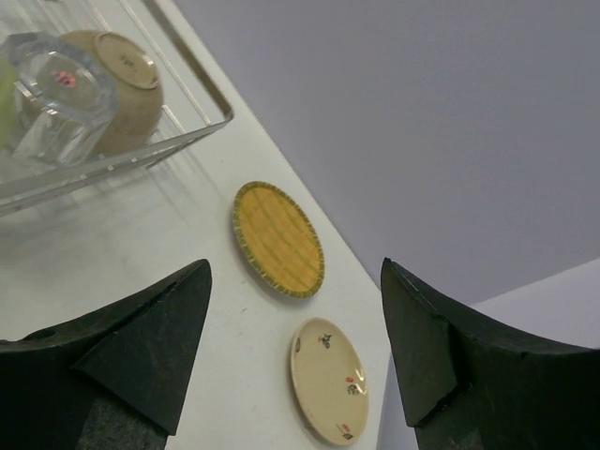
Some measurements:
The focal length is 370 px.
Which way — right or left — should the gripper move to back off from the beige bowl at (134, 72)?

right

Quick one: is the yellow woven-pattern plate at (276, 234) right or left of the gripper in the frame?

left

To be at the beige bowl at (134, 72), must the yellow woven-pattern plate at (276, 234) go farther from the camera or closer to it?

closer

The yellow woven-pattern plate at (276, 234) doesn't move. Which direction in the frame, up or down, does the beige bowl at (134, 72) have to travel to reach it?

down

